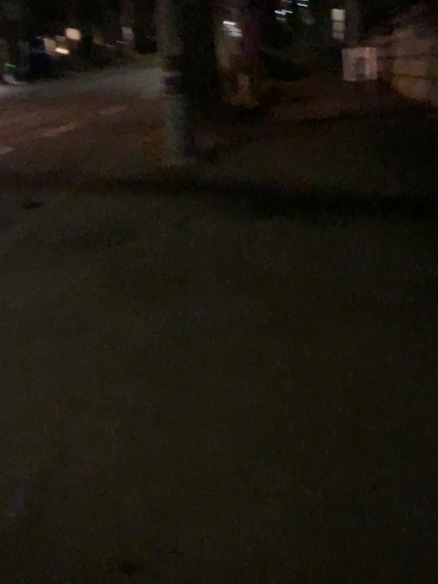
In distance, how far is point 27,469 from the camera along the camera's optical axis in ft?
11.3

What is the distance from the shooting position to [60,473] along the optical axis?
3.38 meters

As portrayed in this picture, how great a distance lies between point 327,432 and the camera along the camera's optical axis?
3612mm

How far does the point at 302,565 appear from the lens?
8.77ft

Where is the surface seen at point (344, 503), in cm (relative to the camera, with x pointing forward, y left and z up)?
(302, -41, -70)

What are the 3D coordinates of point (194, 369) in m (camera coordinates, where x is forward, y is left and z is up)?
(4.47, 0.13, -0.39)

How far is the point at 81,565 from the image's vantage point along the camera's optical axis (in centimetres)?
272

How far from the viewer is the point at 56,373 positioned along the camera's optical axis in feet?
14.9

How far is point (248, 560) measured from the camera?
8.92 feet

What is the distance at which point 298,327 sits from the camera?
16.4 feet

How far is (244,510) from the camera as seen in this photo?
302cm
